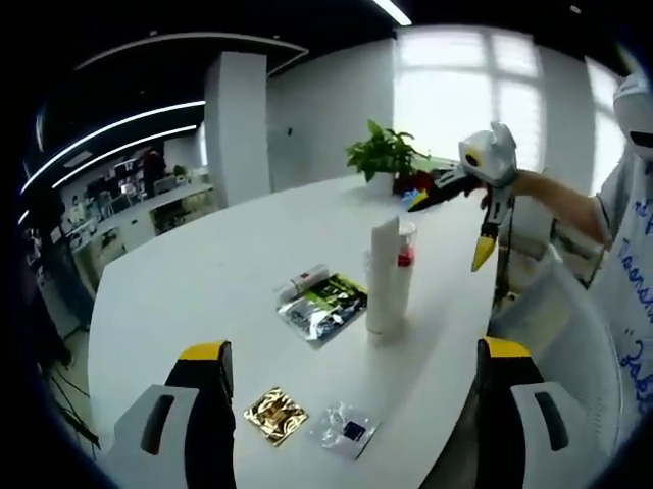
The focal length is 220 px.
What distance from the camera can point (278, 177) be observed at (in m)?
3.27

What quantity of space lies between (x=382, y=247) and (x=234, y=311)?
30.8 centimetres

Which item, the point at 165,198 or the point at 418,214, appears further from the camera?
the point at 165,198

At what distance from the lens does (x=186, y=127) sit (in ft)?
11.75

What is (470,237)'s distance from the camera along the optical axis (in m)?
0.62

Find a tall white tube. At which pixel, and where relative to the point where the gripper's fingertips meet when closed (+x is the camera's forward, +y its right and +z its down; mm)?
(385,275), offset (113, 44, -23)

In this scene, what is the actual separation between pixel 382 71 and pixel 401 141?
1763mm

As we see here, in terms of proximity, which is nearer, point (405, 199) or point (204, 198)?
point (405, 199)

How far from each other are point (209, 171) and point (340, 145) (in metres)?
1.80

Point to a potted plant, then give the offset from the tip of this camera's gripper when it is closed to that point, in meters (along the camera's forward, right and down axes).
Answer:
(383, 153), offset (0.823, 0.171, -0.515)

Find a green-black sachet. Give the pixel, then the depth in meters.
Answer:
(324, 306), 0.373 meters

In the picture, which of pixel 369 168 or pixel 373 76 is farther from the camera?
pixel 373 76

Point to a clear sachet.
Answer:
[347, 430]

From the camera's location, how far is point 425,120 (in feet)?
6.15

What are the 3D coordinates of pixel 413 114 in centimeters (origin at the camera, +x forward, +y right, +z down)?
(191.5, 70.8, -146.7)

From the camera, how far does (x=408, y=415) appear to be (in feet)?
0.64

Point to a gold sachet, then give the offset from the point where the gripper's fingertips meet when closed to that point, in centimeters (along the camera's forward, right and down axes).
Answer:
(275, 415), offset (7.2, -8.4, 14.9)

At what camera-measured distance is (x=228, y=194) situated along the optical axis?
233.7cm

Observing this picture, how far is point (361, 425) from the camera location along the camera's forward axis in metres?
0.19

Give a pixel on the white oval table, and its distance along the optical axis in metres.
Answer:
(204, 275), 0.457 metres

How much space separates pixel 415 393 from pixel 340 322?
0.17m

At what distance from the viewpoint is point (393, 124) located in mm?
2066

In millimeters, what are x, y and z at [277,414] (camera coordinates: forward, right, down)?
(198, -86, 198)
